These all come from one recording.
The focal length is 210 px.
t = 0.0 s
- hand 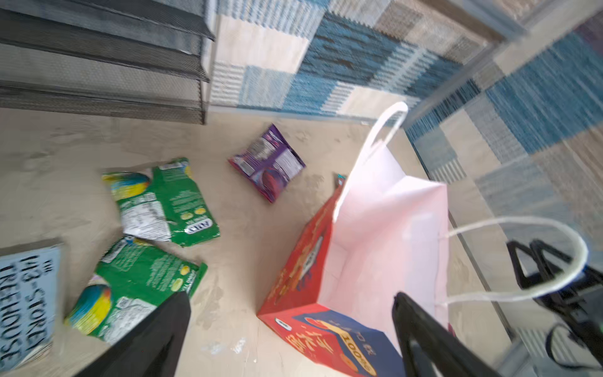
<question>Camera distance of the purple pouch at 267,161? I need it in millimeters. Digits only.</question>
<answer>482</answer>
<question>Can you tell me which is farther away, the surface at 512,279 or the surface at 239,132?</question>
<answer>surface at 512,279</answer>
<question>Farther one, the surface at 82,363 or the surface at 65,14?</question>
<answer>surface at 65,14</answer>
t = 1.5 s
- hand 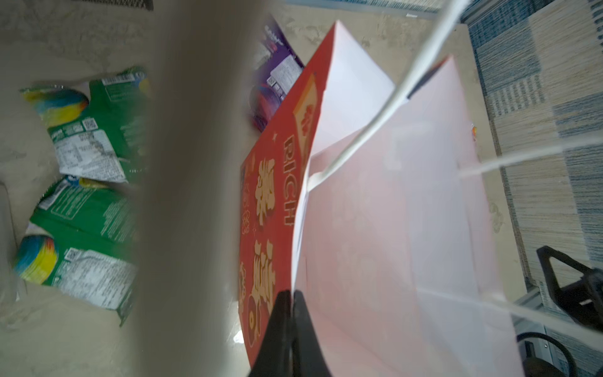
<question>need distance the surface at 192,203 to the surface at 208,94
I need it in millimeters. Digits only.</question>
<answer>166</answer>
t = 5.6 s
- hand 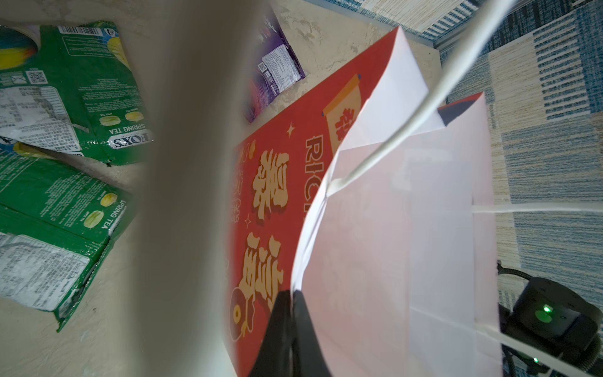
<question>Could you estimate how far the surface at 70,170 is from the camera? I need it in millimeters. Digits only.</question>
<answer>224</answer>
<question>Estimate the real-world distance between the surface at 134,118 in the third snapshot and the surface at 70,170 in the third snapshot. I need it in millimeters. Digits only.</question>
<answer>81</answer>
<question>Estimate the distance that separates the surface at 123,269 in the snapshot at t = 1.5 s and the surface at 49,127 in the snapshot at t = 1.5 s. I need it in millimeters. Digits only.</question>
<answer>182</answer>
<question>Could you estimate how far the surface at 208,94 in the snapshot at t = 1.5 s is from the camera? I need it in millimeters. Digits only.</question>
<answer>344</answer>
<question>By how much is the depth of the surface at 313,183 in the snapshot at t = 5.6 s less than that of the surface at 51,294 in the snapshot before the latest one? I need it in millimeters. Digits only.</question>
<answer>157</answer>
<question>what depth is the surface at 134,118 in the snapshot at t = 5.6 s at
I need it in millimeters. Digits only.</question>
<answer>250</answer>
